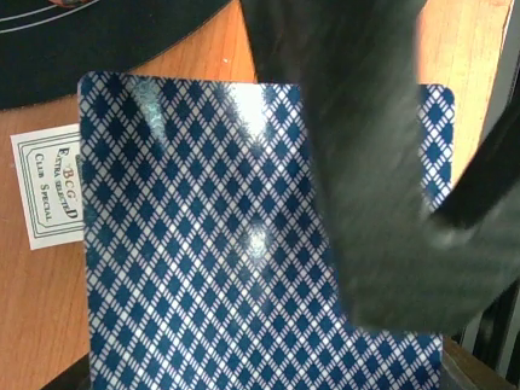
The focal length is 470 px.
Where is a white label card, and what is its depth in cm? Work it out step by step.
Position in the image: (45, 153)
Opposite edges: (44, 130), (64, 243)
Size in the image = √((64 − 44)² + (243 − 130)²) = 115 px
Real size ≈ 6.3 cm
Distance = focal length × real size ÷ size in the image = 470 × 6.3 ÷ 115 = 25.7 cm
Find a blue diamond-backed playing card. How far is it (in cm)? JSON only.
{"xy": [234, 372], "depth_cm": 7.7}
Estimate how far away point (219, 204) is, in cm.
7.2
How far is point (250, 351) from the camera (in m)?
0.075
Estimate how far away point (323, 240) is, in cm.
7.6
